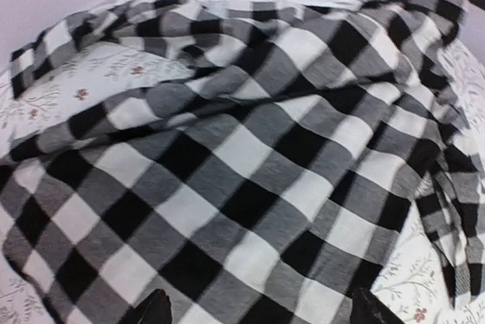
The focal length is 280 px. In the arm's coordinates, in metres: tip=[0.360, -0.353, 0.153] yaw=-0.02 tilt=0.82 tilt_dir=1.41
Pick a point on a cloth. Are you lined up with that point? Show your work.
Cloth: pixel (247, 187)
Where the gripper would land, going straight down: (238, 282)
Offset right in the picture ≈ 0.007 m
Offset up in the picture ≈ 0.083 m
Picture right, in the arm's axes = (cos(yaw), sin(yaw)) = (cos(-0.02), sin(-0.02)) = (1.000, -0.020)
Picture up, in the arm's axes = (-sin(yaw), cos(yaw)) = (0.020, 1.000)
Move = offset right · picture right + offset up · picture up = 0.007 · (1.000, -0.020) + 0.083 · (0.020, 1.000) = (0.009, 0.083) m
Target = tip + move = (0.360, -0.353) + (0.009, 0.083) = (0.369, -0.270) m
Length of the move = √(0.009² + 0.083²) = 0.083 m
Lined up (within 0.02 m)? 0.083 ≥ 0.02, so no
